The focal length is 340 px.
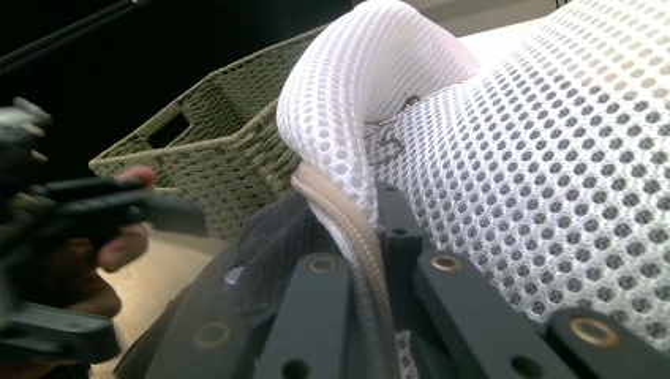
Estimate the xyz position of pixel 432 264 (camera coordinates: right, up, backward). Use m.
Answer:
(0.020, -0.016, -0.071)

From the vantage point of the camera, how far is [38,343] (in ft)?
0.503

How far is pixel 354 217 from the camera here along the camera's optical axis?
0.082 meters

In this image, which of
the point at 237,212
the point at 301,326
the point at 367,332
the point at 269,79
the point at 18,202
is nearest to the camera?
the point at 301,326

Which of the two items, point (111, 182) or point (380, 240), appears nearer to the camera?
point (380, 240)

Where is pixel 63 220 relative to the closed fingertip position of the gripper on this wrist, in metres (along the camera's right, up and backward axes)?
(-0.165, -0.011, -0.084)

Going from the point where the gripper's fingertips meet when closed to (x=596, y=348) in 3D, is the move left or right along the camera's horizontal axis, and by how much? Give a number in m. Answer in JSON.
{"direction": "right", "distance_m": 0.031}

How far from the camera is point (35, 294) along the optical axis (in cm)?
18.2

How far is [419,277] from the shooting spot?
7.1 cm

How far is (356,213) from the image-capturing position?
0.083 m

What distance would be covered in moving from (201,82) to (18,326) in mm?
536

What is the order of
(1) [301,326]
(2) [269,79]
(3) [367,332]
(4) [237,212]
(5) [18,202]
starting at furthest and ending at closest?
(2) [269,79] > (4) [237,212] > (5) [18,202] > (3) [367,332] > (1) [301,326]

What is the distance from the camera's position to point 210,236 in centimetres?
41.0

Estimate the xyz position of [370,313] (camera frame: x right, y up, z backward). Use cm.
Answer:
(0.8, -2.8, -7.8)

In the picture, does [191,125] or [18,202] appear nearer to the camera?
[18,202]

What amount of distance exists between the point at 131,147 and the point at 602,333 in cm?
59.1

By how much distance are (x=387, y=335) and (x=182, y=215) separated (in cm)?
17.7

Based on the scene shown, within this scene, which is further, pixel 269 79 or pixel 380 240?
pixel 269 79

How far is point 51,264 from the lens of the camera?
19.4 centimetres

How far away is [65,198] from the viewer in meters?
0.209

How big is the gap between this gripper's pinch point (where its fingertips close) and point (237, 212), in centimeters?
23.1

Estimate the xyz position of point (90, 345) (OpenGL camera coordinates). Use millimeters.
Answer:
(-108, -70, -152)

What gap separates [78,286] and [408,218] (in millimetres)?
220

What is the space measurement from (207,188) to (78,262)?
12.8 centimetres

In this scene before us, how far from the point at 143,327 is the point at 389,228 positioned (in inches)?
13.89

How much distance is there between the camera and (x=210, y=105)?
626 millimetres

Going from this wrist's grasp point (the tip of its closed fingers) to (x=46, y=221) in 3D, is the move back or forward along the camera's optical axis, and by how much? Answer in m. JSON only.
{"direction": "forward", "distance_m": 0.079}
